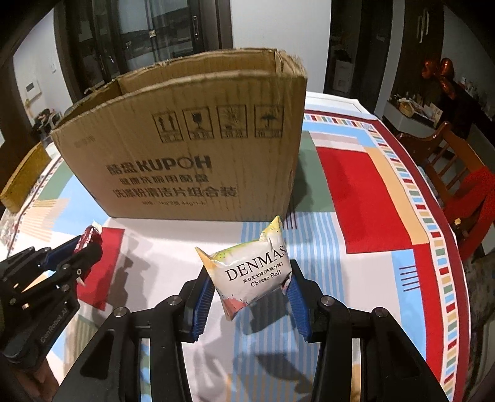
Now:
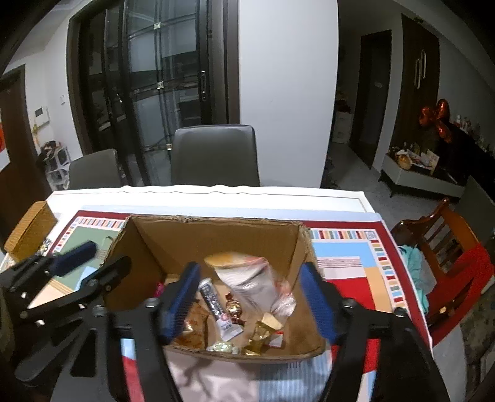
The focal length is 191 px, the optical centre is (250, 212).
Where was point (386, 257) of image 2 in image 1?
[386, 145]
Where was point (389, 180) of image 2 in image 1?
[390, 125]
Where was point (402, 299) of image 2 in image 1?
[412, 181]
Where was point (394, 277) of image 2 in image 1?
[399, 161]
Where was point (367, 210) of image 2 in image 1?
[362, 112]
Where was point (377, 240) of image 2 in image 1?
[375, 131]
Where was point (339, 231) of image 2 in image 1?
[333, 118]
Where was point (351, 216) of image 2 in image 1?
[345, 112]
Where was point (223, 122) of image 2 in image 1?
hidden
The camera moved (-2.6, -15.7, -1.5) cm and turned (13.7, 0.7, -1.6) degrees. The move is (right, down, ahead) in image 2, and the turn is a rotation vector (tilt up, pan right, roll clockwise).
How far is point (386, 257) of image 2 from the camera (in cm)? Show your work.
Match in image 1: (386, 145)
Lens distortion: too large to triangulate
Depth ≈ 34.1 cm
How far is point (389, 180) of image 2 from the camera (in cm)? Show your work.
Match in image 1: (390, 125)
Lens distortion: too large to triangulate
Depth ≈ 185.3 cm
